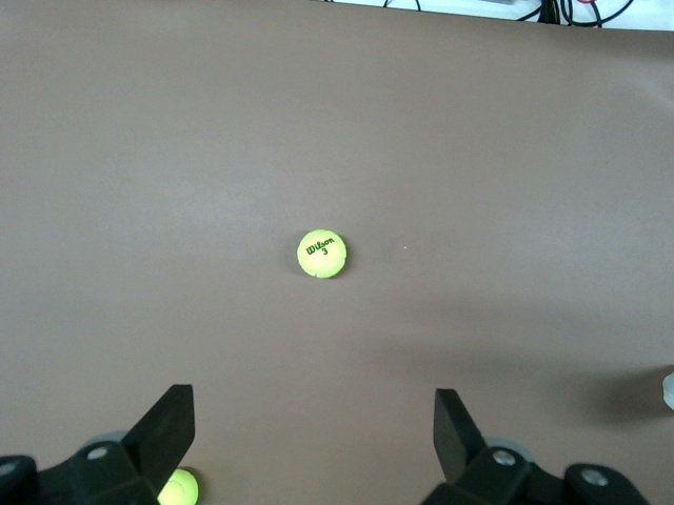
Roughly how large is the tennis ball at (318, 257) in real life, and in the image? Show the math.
True size ≈ 6.7 cm
Edges: (305, 271), (339, 236)
Apparent size = sqrt((339 - 305)^2 + (271 - 236)^2) = 49 px
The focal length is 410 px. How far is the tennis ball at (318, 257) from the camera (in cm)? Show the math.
Distance = focal length * true size / apparent size = 410 * 6.7 / 49 = 56.1 cm
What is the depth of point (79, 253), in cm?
63.2
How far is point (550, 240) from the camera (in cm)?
60.3
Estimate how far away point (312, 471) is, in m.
0.624
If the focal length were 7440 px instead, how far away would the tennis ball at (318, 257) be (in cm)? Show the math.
Distance = focal length * true size / apparent size = 7440 * 6.7 / 49 = 1017.3 cm
